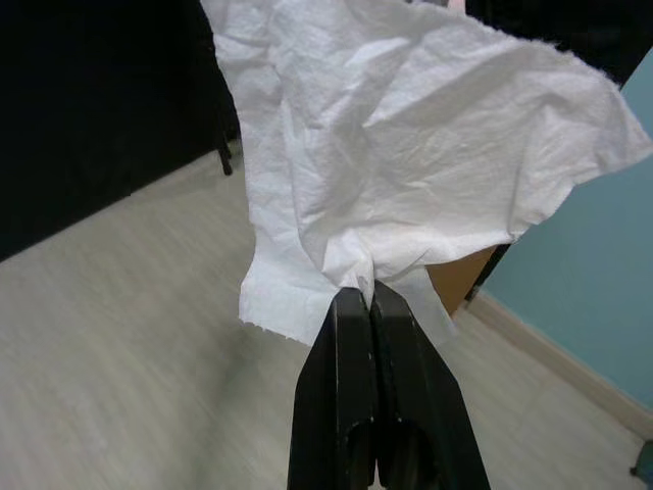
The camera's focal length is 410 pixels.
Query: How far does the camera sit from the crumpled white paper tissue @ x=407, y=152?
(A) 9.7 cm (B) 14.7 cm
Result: A
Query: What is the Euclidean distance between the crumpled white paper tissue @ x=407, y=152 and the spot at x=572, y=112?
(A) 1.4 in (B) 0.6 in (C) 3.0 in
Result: A
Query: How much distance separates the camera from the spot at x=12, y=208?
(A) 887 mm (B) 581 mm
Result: A
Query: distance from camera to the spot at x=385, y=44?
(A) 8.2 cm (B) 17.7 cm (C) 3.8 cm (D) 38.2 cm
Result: A
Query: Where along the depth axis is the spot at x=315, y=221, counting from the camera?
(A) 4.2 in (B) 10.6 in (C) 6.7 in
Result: A
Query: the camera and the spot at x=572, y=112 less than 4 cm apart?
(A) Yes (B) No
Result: B
